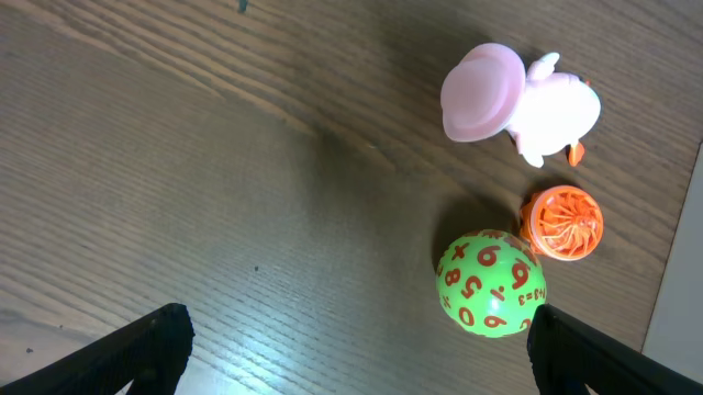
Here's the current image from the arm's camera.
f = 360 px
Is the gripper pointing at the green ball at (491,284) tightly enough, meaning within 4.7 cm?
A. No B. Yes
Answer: A. No
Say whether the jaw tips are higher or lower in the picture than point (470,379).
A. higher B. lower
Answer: A. higher
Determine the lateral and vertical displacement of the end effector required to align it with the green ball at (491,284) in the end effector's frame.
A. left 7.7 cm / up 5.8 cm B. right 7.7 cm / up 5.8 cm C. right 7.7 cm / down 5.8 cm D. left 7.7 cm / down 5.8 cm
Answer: C. right 7.7 cm / down 5.8 cm
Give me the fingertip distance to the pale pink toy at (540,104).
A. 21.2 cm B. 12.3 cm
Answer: A. 21.2 cm
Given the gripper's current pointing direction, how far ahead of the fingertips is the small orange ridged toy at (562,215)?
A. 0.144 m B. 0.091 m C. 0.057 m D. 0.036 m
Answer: A. 0.144 m
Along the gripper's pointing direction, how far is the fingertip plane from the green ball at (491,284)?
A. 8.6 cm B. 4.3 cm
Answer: A. 8.6 cm
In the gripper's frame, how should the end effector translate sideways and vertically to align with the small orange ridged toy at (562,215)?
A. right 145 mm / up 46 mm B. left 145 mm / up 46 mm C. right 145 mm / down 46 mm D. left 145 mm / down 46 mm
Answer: C. right 145 mm / down 46 mm
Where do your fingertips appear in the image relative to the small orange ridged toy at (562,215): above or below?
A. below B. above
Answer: A. below
